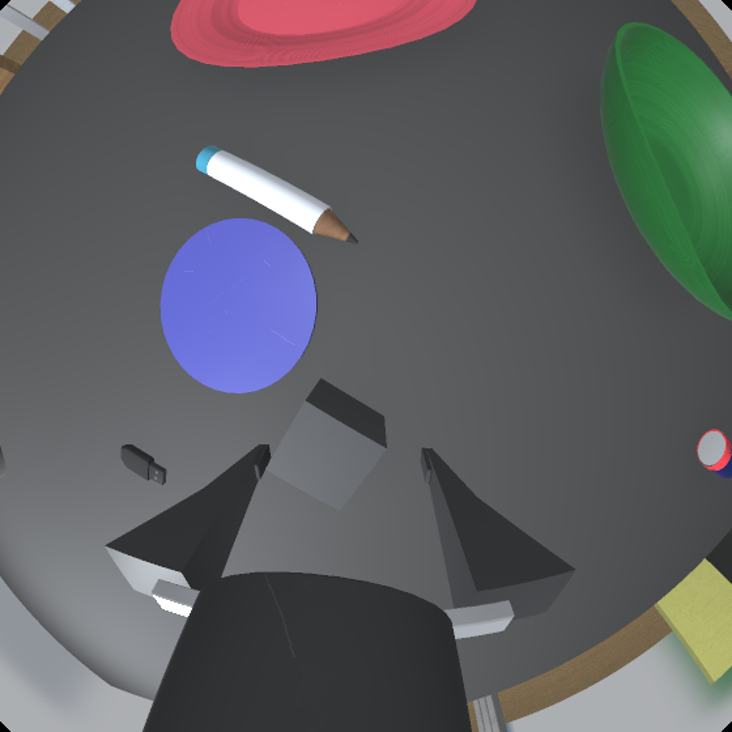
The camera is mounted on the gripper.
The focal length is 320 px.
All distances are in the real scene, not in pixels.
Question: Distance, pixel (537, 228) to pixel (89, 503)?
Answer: Around 39.2 cm

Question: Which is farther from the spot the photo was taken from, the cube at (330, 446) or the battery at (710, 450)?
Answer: The battery

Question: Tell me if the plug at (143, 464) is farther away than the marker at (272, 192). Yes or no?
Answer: Yes

